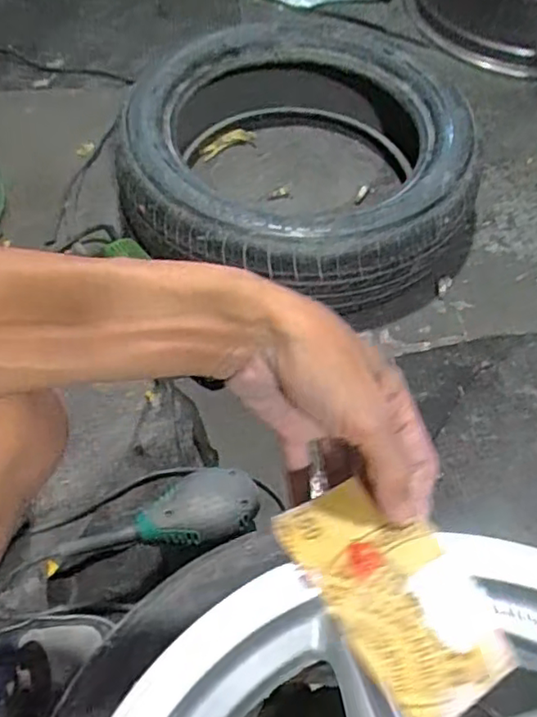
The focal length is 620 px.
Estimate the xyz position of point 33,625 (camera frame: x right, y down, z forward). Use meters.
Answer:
(-0.232, 0.265, 0.619)

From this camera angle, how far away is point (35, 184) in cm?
111.2

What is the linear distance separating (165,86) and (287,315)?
852mm

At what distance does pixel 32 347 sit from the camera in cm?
27.6

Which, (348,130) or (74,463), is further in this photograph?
(348,130)

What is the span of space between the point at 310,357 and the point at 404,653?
0.138 m

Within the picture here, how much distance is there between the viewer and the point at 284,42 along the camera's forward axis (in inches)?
37.81

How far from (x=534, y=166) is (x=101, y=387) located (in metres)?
0.798

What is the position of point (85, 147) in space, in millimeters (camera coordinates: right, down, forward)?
(-316, -364, 1076)

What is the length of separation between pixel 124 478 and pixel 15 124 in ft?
2.547

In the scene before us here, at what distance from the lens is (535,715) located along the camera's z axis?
0.424 m

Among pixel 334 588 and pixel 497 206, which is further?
pixel 497 206

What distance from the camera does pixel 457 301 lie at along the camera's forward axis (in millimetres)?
882

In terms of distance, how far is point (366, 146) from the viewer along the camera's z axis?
1.039m

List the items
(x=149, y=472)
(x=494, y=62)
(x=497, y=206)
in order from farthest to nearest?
1. (x=494, y=62)
2. (x=497, y=206)
3. (x=149, y=472)

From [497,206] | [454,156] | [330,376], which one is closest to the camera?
[330,376]

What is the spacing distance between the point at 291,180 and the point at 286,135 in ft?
0.437

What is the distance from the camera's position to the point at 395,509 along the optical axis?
0.306 metres

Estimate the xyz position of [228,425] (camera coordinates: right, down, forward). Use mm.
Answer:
(-49, 83, 773)

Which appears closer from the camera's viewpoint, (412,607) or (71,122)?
(412,607)

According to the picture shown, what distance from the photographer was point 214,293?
282 mm

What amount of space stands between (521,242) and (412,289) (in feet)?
0.722

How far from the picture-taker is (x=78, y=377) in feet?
0.952
